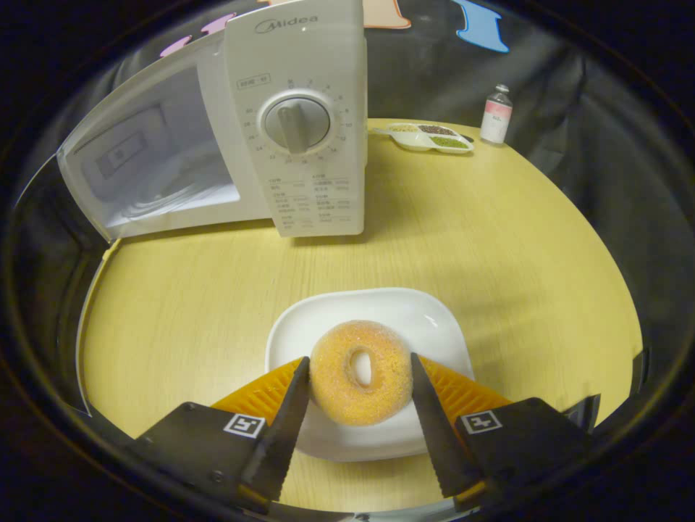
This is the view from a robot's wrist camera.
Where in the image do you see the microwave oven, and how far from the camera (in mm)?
(299, 123), 111 millimeters
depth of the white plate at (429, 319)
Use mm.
156 millimeters
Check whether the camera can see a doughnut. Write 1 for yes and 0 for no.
1
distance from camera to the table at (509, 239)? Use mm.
206 millimeters
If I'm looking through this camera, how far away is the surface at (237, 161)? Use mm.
169 millimeters
